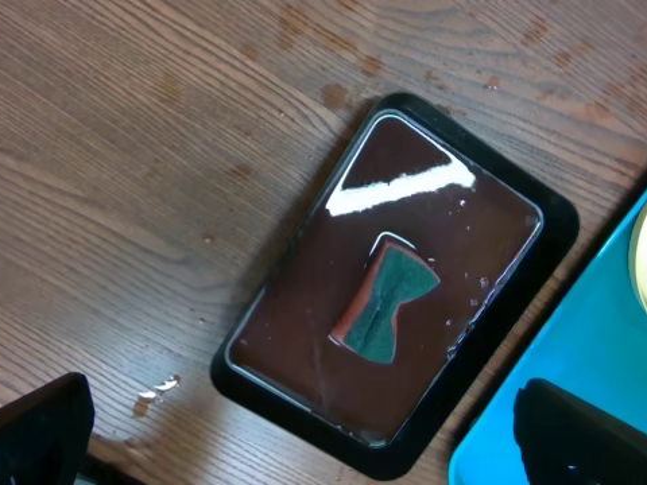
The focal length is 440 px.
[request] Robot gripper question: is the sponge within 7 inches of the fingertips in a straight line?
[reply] no
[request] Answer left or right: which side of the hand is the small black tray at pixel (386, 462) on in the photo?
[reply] right
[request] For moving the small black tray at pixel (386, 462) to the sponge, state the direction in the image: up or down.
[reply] up
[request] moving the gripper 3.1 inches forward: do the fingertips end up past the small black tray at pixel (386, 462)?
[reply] no
